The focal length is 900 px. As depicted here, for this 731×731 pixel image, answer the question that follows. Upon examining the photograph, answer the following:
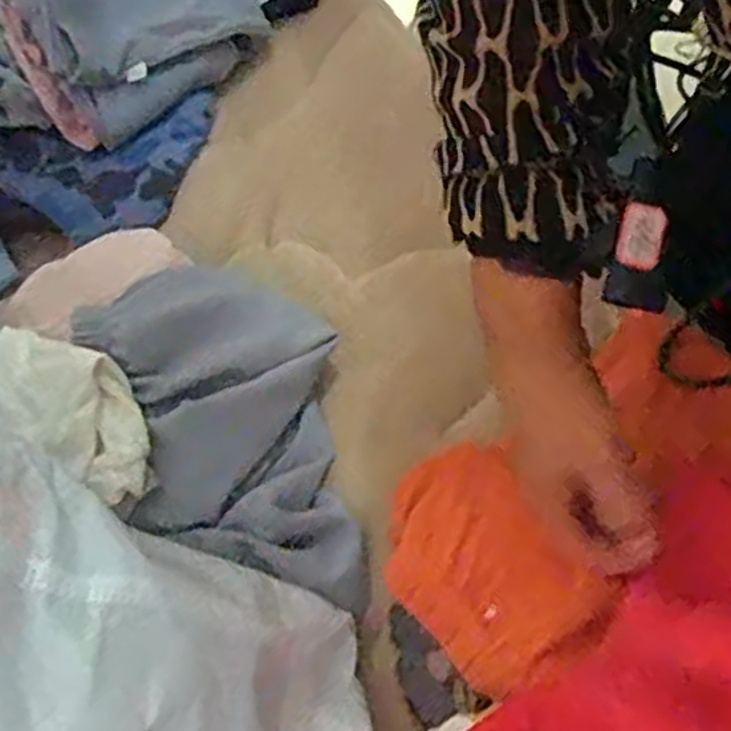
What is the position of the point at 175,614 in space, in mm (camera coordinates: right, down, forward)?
(-91, 116, 481)

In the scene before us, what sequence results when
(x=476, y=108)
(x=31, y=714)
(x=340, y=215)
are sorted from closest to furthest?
(x=476, y=108) → (x=31, y=714) → (x=340, y=215)

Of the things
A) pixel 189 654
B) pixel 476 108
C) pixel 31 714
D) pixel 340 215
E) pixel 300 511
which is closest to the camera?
pixel 476 108

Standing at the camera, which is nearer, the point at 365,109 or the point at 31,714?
the point at 31,714

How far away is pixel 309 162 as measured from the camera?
2.408ft

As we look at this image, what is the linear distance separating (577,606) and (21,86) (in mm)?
568

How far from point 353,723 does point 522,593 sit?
0.356 ft

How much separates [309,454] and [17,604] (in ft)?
0.716

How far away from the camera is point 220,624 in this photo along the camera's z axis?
0.492 metres

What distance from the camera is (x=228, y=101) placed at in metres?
0.762

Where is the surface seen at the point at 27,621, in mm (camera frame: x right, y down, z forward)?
(-148, 108, 443)

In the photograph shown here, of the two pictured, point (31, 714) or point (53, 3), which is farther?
point (53, 3)

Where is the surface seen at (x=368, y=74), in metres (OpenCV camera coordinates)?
(0.002, -0.253, 0.751)

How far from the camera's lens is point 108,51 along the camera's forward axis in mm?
711

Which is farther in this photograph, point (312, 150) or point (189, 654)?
point (312, 150)

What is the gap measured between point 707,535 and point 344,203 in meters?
0.373

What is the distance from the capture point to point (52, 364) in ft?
2.047

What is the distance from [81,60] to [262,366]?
30.1 centimetres

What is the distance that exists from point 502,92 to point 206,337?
1.084 ft

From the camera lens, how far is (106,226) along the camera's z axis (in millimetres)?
739

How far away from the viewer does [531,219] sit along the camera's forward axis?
0.377m

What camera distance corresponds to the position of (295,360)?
614 mm

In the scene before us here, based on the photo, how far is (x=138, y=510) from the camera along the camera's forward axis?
0.614 m
